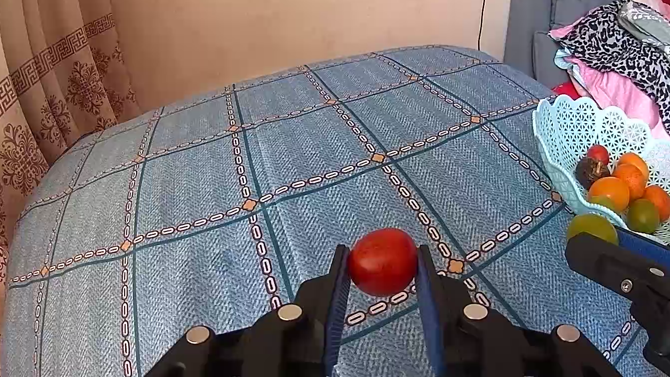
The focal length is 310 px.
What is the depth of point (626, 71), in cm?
91.7
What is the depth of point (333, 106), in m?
0.369
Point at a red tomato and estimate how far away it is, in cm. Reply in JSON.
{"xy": [382, 262], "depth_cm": 10.7}
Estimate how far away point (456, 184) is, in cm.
27.0
